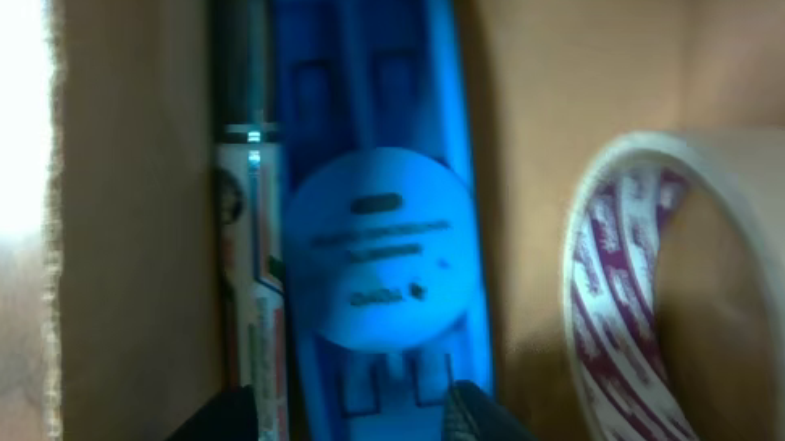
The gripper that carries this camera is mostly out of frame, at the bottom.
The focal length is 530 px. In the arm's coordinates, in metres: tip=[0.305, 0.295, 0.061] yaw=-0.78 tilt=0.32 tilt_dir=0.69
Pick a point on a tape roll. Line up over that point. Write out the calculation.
Tape roll: pixel (782, 180)
Going straight down, the gripper lands at: (340, 341)
Gap right in the picture ≈ 0.072 m
Gap up in the picture ≈ 0.043 m
Picture right, in the arm's axes = (cos(yaw), sin(yaw)) = (cos(-0.78), sin(-0.78)) = (0.711, -0.703)
Picture up, in the arm's axes = (-sin(yaw), cos(yaw)) = (0.703, 0.711)
Move = gap right × picture right + gap up × picture up = 0.072 × (0.711, -0.703) + 0.043 × (0.703, 0.711) = (0.081, -0.020) m
Target = tip + move = (0.305, 0.295) + (0.081, -0.020) = (0.386, 0.275) m
Length of the move = √(0.081² + (-0.020)²) = 0.083 m
Already lined up (within 0.02 m)? 0.083 ≥ 0.02, so no
